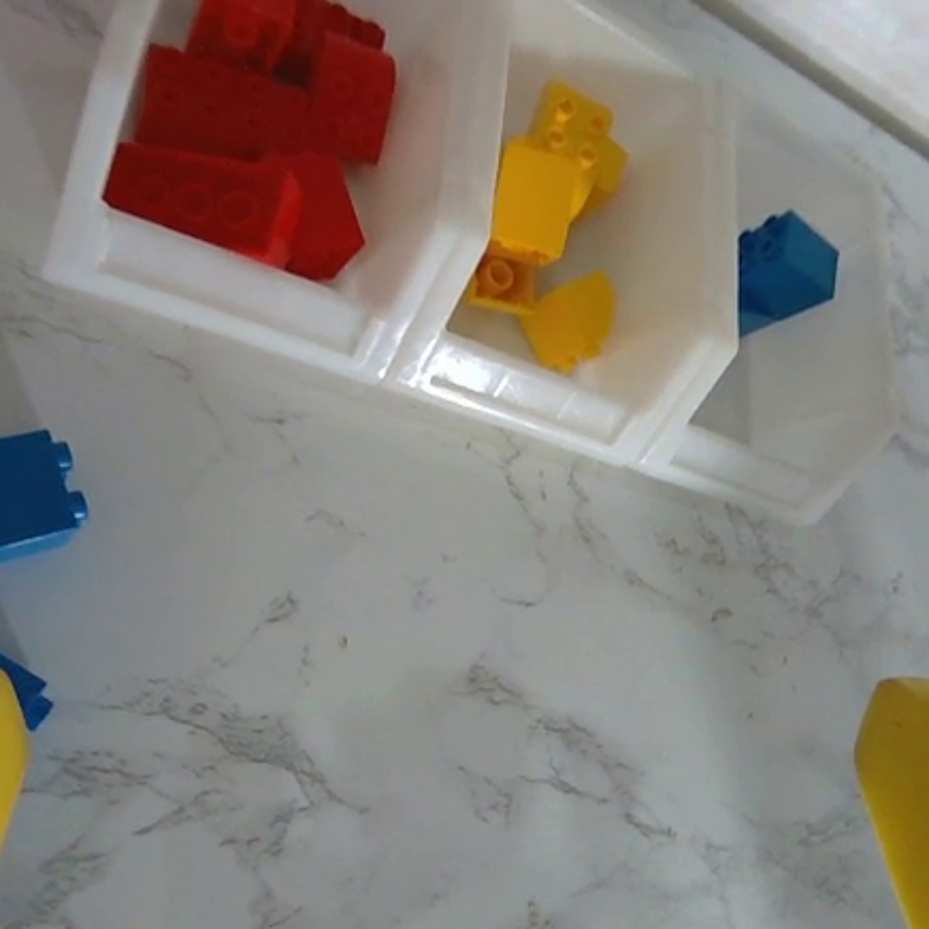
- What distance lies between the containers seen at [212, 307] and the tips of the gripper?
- 215 mm
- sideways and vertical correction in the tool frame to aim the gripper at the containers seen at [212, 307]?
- 79 mm left and 22 mm down
